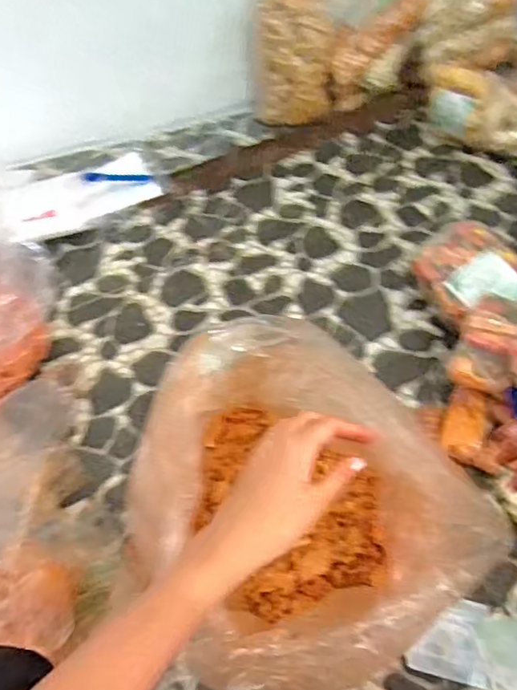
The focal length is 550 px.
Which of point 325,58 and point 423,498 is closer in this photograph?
point 423,498

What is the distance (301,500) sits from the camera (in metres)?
0.354

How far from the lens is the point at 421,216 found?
1080mm

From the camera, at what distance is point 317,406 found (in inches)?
24.85

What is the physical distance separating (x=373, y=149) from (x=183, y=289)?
21.14 inches

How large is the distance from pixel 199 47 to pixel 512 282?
92.4cm

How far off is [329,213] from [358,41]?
0.378m

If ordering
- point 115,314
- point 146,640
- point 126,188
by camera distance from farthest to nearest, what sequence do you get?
point 126,188
point 115,314
point 146,640

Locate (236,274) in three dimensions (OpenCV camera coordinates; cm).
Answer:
(-4.2, -12.9, 102.3)

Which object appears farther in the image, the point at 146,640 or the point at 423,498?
the point at 423,498

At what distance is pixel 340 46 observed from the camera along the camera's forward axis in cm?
117.9

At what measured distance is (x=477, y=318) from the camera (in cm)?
79.7

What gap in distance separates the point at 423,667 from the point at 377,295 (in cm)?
57.5

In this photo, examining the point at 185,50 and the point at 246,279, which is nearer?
the point at 246,279

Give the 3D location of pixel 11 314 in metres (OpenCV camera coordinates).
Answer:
(-0.351, -0.043, 0.774)

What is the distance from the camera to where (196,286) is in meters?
1.009

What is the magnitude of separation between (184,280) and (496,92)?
71.7 centimetres

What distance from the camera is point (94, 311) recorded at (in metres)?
0.984

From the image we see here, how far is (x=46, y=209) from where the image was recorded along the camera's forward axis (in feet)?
3.440

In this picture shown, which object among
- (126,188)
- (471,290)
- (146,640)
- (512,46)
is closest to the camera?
(146,640)

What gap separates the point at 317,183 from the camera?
1155mm

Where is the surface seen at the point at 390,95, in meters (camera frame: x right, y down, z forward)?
(0.295, -0.556, 1.261)

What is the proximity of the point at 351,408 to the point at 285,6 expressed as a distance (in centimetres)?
88.6
